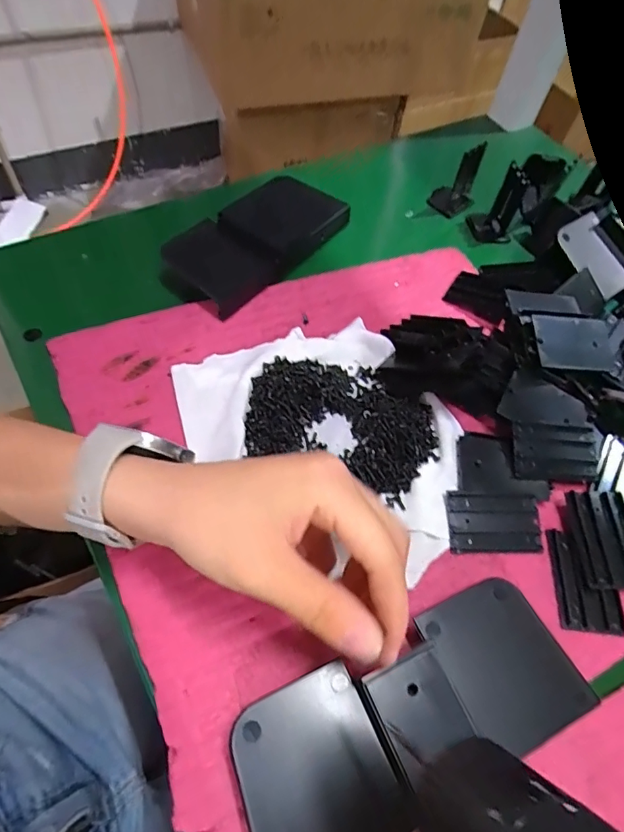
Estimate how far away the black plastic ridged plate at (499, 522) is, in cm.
28.3
